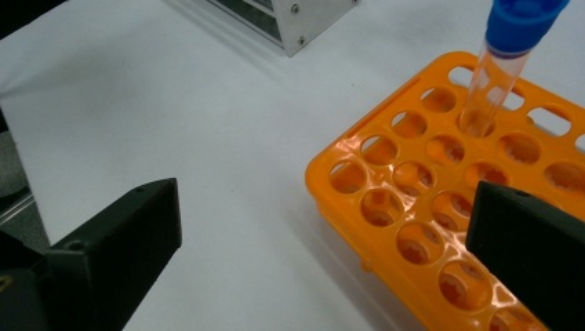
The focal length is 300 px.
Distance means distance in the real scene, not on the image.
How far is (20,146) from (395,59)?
1.179ft

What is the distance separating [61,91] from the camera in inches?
12.57

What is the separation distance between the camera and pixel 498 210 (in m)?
0.078

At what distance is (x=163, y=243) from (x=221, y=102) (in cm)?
19.7

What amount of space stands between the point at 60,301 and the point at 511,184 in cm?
16.1

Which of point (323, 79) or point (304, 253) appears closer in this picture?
point (304, 253)

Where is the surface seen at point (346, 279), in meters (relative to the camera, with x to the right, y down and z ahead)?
(0.032, 0.066, 0.173)

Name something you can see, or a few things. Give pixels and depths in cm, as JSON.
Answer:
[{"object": "orange rack", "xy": [414, 207], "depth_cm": 13.7}]

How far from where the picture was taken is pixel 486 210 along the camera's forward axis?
83 millimetres

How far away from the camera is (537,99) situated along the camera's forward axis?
0.149 m

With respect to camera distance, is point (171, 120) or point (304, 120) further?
point (171, 120)

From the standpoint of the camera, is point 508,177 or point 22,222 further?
point 22,222

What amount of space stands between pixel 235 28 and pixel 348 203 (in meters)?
0.246

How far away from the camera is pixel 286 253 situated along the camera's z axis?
188 mm

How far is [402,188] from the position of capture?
14.4 centimetres

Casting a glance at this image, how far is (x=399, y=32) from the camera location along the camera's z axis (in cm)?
25.9

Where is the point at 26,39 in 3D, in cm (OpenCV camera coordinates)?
(-34.2, -16.3, 38.5)

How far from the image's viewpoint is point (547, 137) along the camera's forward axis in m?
0.140
